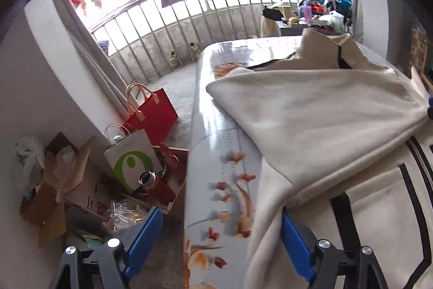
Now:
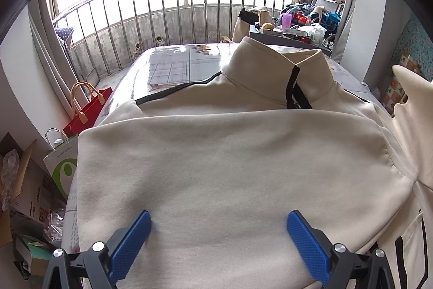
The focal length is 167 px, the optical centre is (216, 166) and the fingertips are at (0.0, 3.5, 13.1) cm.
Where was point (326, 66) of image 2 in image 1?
[356, 45]
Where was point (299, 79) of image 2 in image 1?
[342, 54]
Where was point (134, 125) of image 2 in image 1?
[261, 75]
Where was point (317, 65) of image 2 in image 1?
[350, 44]
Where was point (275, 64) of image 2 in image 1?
[327, 44]
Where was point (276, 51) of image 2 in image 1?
[325, 36]
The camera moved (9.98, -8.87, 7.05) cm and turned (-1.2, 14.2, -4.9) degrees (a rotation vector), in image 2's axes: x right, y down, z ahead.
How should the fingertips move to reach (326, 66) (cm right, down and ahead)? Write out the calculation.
In image 1: (356, 45)
Lens distortion: too large to triangulate
Estimated depth ≈ 17.9 cm
Right of the camera ≈ 16.7 cm
Down from the camera ≈ -15.2 cm
From the fingertips = (right, down, depth) - fingertips = (16.7, -15.2, 17.9) - (0.0, 3.5, 13.1) = (16.7, -18.7, 4.8) cm
Between the fingers? no
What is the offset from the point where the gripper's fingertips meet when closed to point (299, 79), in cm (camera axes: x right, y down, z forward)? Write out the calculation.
In image 1: (342, 54)
Lens distortion: too large to triangulate
Estimated depth ≈ 18.0 cm
Right of the camera ≈ 11.1 cm
Down from the camera ≈ -11.7 cm
From the fingertips = (right, down, depth) - fingertips = (11.1, -11.7, 18.0) - (0.0, 3.5, 13.1) = (11.1, -15.2, 4.9) cm
Between the fingers? no
